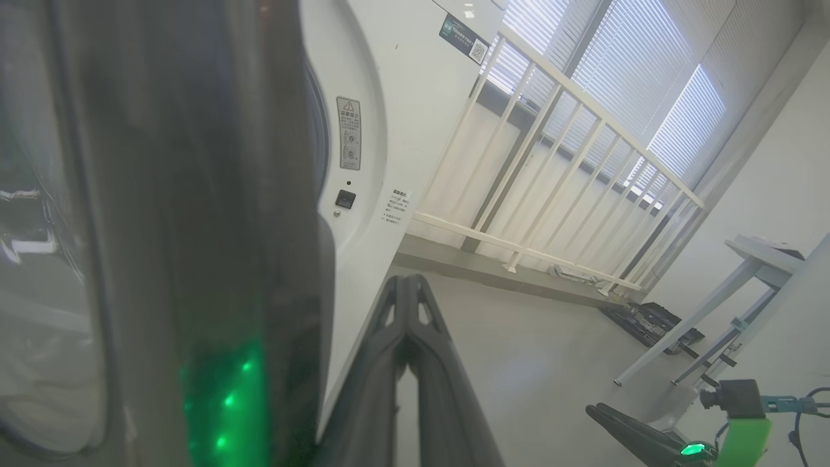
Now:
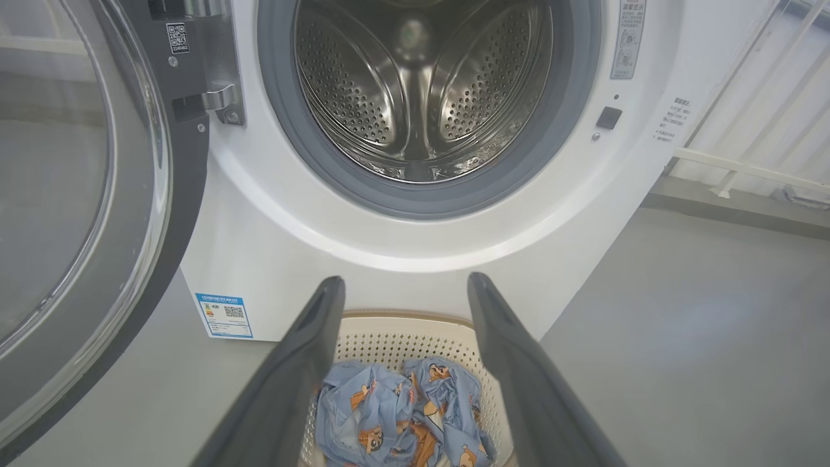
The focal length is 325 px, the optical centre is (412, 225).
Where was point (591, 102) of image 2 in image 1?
[327, 185]
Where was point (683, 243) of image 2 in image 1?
[479, 310]
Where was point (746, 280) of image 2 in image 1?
[523, 341]
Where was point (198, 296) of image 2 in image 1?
out of view
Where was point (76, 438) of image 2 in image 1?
out of view
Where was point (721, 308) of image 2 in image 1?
[501, 367]
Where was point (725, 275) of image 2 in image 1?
[508, 338]
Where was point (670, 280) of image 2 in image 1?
[463, 344]
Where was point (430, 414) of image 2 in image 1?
out of view
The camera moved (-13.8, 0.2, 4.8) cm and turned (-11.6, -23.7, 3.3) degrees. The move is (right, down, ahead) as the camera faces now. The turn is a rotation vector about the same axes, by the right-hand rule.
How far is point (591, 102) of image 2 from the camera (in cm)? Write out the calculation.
Match in image 1: (327, 185)
Lens distortion: small
Without the rotation = (327, 185) rotated by (11.6, 23.7, -3.3) degrees = (459, 118)
Shift in x = 459 - 591 = -132 px
Pixels from centre = 459 - 412 = 47 px
Depth = (focal length * move right - pixels from centre * move ahead) / shift = (325 * (-13.8) - 47 * 4.8) / (-132) = (-4485 - 225.6) / (-132) = -4710.6 / (-132) = 35.7 cm
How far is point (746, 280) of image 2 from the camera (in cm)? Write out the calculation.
Match in image 1: (523, 341)
Lens distortion: too large to triangulate
Depth ≈ 102.2 cm
